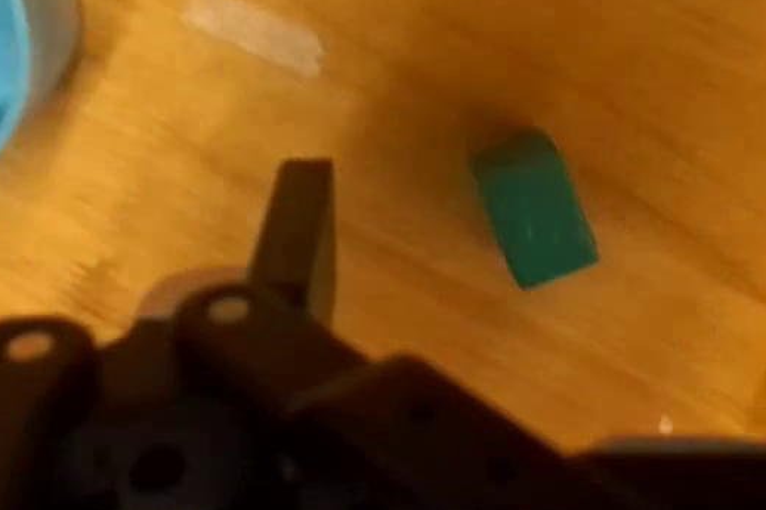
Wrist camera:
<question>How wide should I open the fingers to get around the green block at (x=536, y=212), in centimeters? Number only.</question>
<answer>2.4</answer>
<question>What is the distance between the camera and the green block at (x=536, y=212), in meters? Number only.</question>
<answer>0.274</answer>
